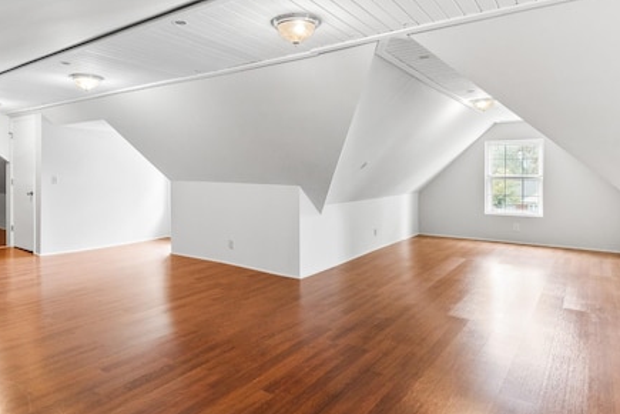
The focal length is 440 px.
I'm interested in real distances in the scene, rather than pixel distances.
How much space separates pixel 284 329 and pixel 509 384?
1.65 metres

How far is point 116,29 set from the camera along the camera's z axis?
2550 mm

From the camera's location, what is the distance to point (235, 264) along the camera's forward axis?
6044mm

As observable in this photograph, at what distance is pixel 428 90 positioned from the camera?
188 inches

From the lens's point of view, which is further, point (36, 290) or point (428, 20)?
point (36, 290)

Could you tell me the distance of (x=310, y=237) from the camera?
5.61 meters

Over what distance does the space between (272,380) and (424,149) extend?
4.56m

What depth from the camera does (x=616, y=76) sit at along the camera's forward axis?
2.85 m

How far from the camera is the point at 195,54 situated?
3386 millimetres

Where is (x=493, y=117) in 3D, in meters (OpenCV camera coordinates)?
(3.03, -1.51, 7.67)

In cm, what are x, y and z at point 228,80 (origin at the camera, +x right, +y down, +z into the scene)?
(-77, -119, 400)

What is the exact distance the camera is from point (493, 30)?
288 centimetres

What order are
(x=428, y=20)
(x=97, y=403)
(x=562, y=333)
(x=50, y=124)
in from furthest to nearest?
(x=50, y=124) > (x=562, y=333) > (x=428, y=20) > (x=97, y=403)

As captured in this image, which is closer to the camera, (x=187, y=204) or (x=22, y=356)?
(x=22, y=356)

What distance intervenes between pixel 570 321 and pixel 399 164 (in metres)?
2.89

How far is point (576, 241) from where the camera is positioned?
25.6ft

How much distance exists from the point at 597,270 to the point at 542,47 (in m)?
4.47

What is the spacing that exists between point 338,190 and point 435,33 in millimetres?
2801

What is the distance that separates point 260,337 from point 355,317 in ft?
3.25

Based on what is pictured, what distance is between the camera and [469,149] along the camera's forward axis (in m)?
8.62

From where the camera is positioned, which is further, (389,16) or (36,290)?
(36,290)

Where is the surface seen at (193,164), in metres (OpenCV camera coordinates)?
(-1.63, -0.59, 5.87)

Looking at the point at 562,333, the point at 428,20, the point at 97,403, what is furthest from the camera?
the point at 562,333
